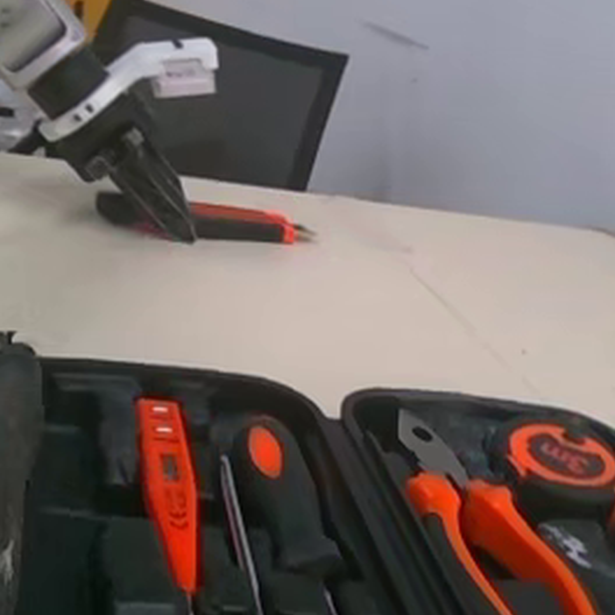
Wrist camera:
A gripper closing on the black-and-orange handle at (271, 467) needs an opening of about 2.5 centimeters.
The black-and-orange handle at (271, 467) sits 33.1 centimeters from the camera.
